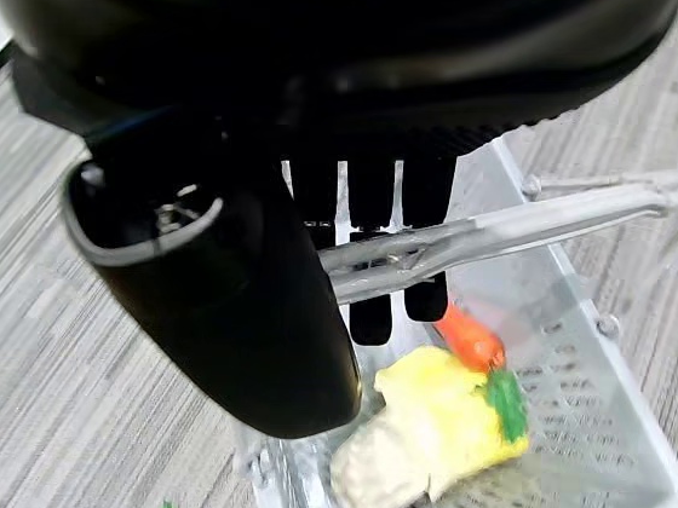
distance from the surface at (109, 333) to the surface at (493, 236)?
Approximately 34.1 inches
Tell me the distance from the viewpoint to the surface at (52, 391).
Approximately 29.4 inches
Say which is nearer to the lens: the surface at (493, 236) or the surface at (105, 407).
The surface at (493, 236)
The surface at (35, 208) closer than 100 inches to the lens? Yes or no?
Yes
In this image, is the surface at (33, 55) over 0.9 inches away from the camera? Yes or no?
Yes
Need the farther of the surface at (213, 346) and the surface at (109, 333) from the camera.
The surface at (109, 333)
What is the direct line distance between the surface at (213, 346) and the surface at (105, 407)?
Approximately 31.8 inches
